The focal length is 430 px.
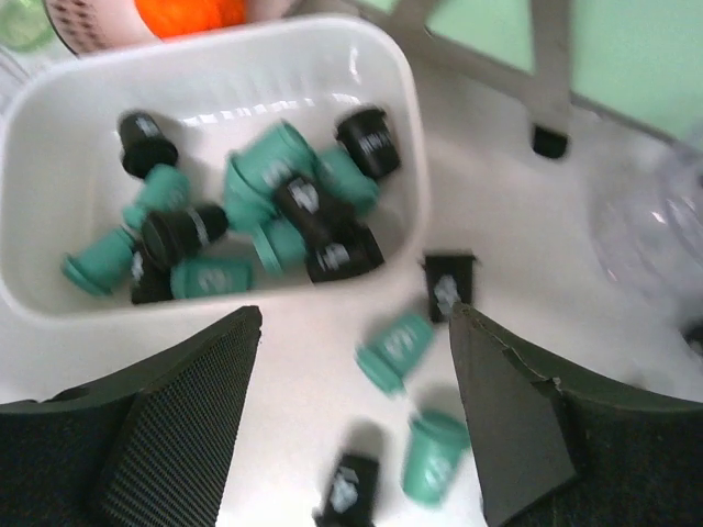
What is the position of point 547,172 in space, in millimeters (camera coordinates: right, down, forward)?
(127, -62, 283)

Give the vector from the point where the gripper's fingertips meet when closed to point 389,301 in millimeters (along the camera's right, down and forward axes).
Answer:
(28, 4, 127)

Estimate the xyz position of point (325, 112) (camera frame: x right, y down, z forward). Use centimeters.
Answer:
(-2.0, -10.8, 30.1)

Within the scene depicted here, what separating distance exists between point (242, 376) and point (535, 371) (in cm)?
8.4

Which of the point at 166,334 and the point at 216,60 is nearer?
the point at 216,60

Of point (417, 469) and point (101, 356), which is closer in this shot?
point (417, 469)

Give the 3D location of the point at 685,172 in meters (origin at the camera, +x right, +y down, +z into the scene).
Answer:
(0.182, -0.051, 0.235)

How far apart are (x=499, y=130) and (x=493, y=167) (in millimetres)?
27

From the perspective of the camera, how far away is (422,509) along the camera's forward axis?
250 millimetres

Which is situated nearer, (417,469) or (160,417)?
(160,417)

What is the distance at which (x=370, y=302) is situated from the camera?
27.7 cm

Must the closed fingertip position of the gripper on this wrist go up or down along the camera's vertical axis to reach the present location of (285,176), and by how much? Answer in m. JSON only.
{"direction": "up", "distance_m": 0.069}

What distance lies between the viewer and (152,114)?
0.31 metres

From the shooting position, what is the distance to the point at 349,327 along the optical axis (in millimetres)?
275

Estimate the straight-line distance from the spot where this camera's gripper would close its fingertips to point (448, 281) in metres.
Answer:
0.12

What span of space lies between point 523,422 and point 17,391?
0.34 meters

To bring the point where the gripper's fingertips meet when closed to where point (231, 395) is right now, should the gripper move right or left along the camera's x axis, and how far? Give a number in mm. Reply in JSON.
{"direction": "left", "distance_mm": 29}

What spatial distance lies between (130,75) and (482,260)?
252 millimetres

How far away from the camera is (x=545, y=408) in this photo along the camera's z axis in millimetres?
76

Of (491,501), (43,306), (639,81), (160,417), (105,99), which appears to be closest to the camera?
(160,417)

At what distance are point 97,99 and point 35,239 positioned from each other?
10.0cm

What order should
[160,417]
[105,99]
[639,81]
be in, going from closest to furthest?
1. [160,417]
2. [639,81]
3. [105,99]

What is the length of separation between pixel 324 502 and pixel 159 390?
192 mm

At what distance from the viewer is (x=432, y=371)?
265mm

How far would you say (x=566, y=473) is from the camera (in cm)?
6.9

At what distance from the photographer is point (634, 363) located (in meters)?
0.26

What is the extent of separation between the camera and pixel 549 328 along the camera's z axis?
0.26 metres
